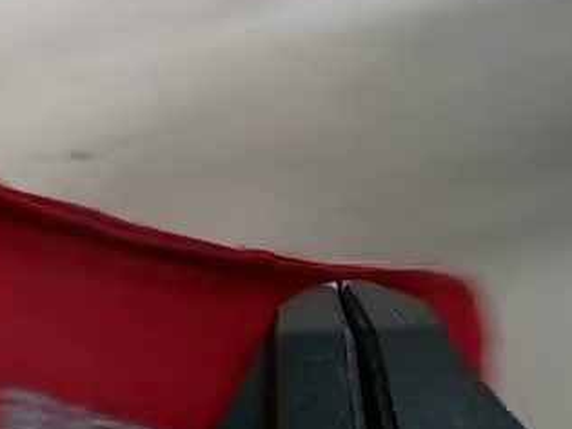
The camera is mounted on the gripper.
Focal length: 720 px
Q1. How far from the camera would you say pixel x=271, y=8 is in cm? Number only.
A1. 18.4

Q2. Depth to pixel x=42, y=397, please. In cm, please. Number only.
A2. 8.8

Q3. What's the distance to pixel x=458, y=422 from the camera position in cm? Number only.
A3. 6.4

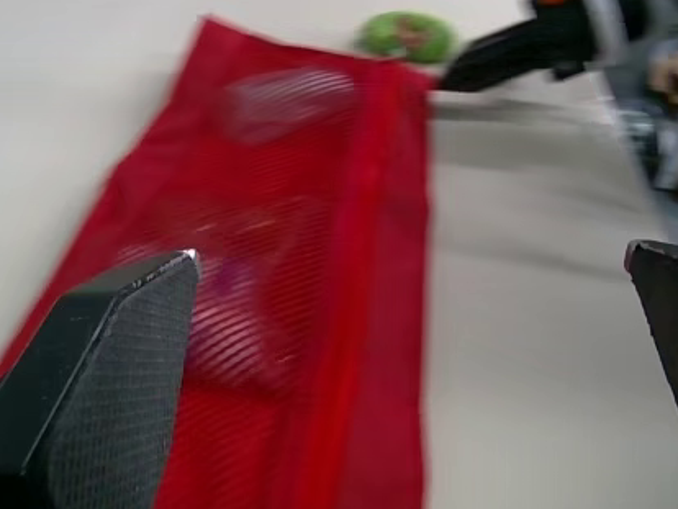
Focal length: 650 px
Q4. How far from the camera would you say pixel x=554, y=133 is in cm? Number only.
A4. 40.5

Q5. Depth to pixel x=601, y=51, please. In cm, please. Number only.
A5. 38.5

Q6. What's the distance to pixel x=364, y=365 from the camera position in cm? Number only.
A6. 26.9

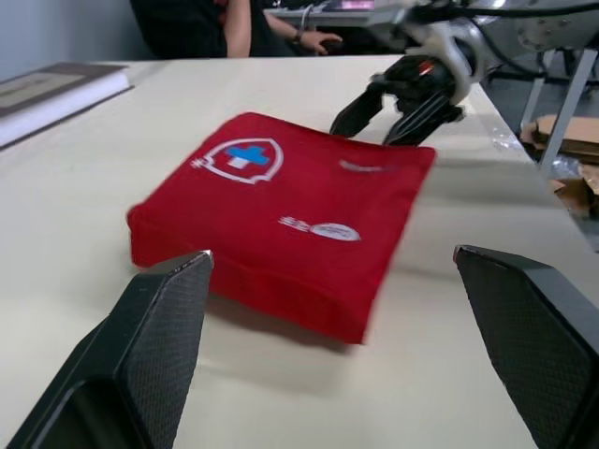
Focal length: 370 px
Q7. How far from the camera would you say pixel x=107, y=339 is in cm? Number only.
A7. 6.1

Q8. Depth to pixel x=237, y=151, please. In cm, please. Number only.
A8. 29.9

Q9. What's the distance to pixel x=299, y=180 from the camera position in cm? Number only.
A9. 27.8

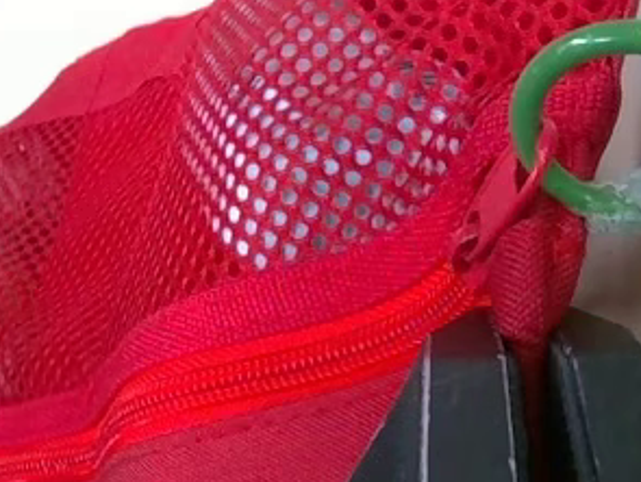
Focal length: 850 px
Q10. How far from the camera would you say pixel x=374, y=457 is in cm? Number only.
A10. 6.8

Q11. Depth to pixel x=337, y=22, please. In cm, please. Number only.
A11. 14.2

Q12. What's the distance to pixel x=611, y=446 from the camera position in cm? Number only.
A12. 6.4

